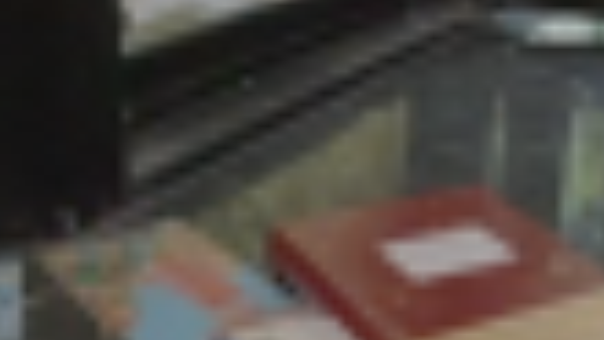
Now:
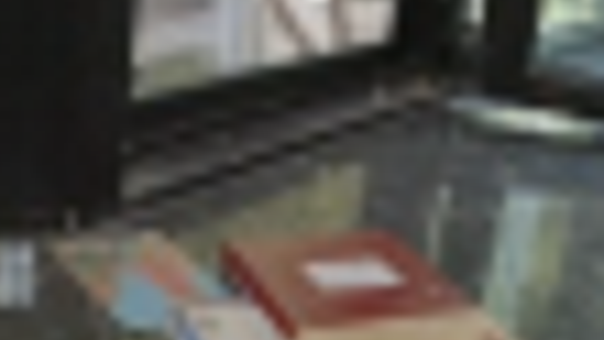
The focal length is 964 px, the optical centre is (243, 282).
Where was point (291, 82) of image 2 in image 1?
[313, 13]
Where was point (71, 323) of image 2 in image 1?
out of view
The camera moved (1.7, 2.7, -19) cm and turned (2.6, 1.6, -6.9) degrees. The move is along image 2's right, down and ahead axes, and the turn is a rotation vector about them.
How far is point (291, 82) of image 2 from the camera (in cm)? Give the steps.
In image 1: (313, 13)
Lens distortion: too large to triangulate
Depth ≈ 109.3 cm
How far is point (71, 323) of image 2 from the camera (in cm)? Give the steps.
In image 1: out of view, so can't triangulate
Depth ≈ 67.3 cm
